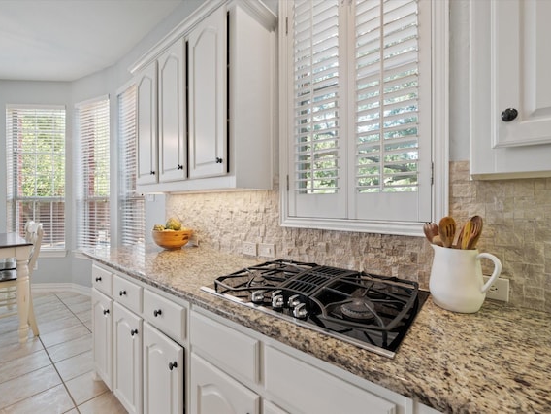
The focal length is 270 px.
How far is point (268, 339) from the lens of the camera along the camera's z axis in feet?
2.72

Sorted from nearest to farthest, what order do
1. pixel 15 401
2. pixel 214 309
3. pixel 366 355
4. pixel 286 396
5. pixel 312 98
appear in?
pixel 366 355 < pixel 286 396 < pixel 214 309 < pixel 312 98 < pixel 15 401

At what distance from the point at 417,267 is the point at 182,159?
4.84 feet

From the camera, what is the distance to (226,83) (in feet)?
4.95

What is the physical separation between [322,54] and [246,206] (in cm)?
97

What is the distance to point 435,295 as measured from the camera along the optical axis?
92cm

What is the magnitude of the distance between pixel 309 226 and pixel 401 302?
0.63 metres

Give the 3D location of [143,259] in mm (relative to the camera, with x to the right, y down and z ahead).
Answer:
(-795, 318, 1662)

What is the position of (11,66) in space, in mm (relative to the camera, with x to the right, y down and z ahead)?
(-3294, -1750, 3484)

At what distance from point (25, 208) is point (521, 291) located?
17.4ft

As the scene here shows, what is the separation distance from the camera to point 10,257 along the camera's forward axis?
2467 millimetres

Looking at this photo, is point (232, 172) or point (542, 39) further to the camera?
point (232, 172)

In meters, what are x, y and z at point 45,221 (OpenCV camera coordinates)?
(-3.26, 0.20, 3.95)

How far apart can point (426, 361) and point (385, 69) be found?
1116 mm

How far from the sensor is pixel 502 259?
95 centimetres

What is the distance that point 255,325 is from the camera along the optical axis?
2.71 feet

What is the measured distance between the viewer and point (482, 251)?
99cm

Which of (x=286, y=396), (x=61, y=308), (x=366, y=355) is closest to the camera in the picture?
(x=366, y=355)

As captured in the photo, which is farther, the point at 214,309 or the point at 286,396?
the point at 214,309

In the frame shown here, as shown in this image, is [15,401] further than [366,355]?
Yes

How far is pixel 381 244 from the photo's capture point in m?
1.23

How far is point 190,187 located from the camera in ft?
5.78

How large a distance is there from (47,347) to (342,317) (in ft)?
9.46
